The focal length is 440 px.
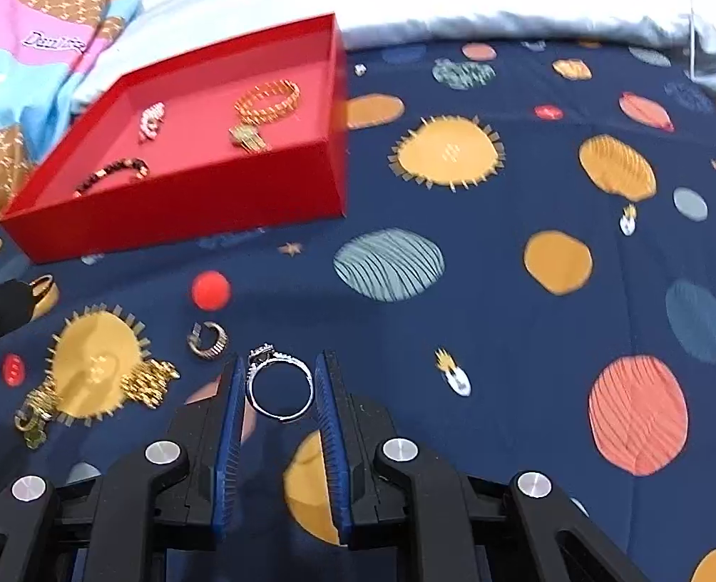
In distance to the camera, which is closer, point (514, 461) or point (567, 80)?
point (514, 461)

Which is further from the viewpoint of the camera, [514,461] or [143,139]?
[143,139]

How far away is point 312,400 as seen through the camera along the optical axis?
17.2 centimetres

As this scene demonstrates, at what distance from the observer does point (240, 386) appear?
105 mm

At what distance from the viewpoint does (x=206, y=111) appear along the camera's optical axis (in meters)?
0.363

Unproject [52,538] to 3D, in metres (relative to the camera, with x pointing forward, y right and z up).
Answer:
(0.055, -0.051, -0.046)

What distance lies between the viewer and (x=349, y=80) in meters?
0.347

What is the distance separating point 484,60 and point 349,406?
34.4cm

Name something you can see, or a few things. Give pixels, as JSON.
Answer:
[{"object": "silver ring", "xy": [279, 390]}]

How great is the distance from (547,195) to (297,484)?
0.186 meters

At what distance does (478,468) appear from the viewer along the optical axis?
144 mm

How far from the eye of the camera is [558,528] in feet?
0.207

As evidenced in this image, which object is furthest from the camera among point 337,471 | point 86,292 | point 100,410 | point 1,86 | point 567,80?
point 1,86

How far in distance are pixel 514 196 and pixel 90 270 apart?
26.1cm

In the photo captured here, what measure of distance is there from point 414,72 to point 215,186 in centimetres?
21.8

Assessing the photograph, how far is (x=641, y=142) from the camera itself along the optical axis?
0.780 feet

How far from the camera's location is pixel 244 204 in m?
0.226

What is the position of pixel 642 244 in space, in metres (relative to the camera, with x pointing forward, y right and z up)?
(0.189, 0.145, 0.020)
